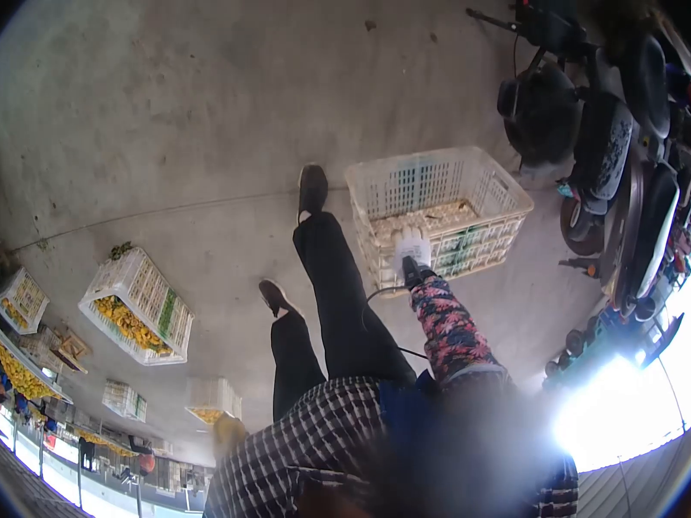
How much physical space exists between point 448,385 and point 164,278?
123.5 centimetres

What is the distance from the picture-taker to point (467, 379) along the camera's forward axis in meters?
0.26

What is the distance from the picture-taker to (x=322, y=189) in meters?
0.90

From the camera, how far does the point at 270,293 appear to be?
1.15 m

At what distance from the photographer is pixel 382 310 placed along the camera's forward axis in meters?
1.51

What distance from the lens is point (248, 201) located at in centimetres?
89.4

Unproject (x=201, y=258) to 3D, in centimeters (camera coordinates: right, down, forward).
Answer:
(-60.5, -0.2, 100.7)

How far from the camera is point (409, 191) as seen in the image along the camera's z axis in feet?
3.15

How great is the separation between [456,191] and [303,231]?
644mm

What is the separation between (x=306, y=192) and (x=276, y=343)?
53.6 cm

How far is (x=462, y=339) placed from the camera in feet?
1.14

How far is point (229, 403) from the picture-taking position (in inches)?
65.76

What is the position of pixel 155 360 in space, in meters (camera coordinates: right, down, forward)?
(-0.990, 0.536, 1.053)

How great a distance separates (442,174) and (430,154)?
0.12m

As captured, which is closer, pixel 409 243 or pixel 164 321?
pixel 409 243

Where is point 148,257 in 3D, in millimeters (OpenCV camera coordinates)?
(-855, -4, 927)

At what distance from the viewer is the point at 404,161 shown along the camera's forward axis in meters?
0.84

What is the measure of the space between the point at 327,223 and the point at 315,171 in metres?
0.20

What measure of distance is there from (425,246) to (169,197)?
2.857 feet
